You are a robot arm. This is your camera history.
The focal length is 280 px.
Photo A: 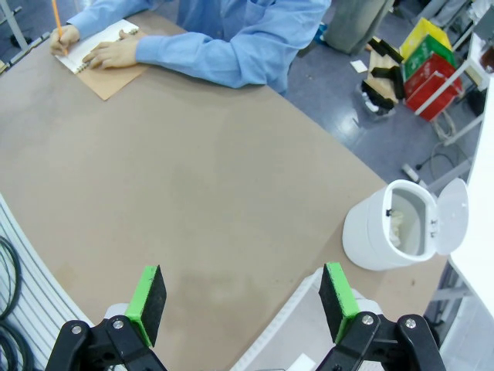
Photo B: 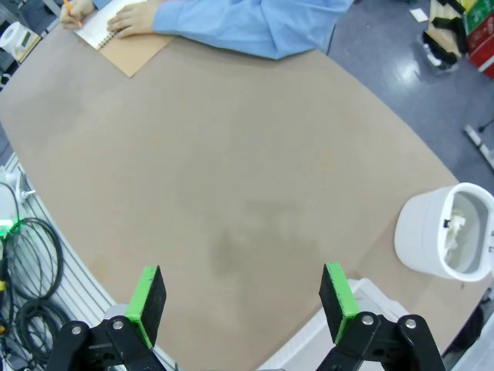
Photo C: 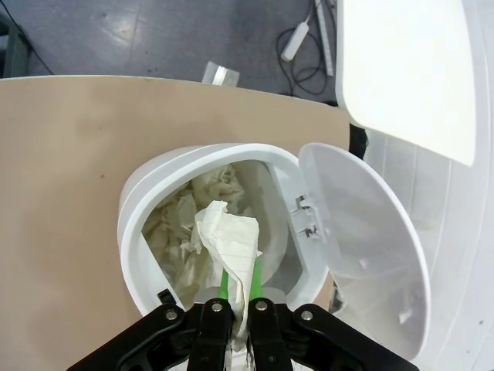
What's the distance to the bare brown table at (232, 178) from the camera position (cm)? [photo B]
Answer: approximately 45.6 centimeters
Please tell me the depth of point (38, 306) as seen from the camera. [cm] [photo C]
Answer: approximately 22.0 centimeters
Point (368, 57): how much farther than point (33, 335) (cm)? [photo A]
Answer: approximately 160.0 centimeters
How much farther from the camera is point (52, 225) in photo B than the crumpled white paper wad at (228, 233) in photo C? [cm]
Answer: 47.7 centimeters
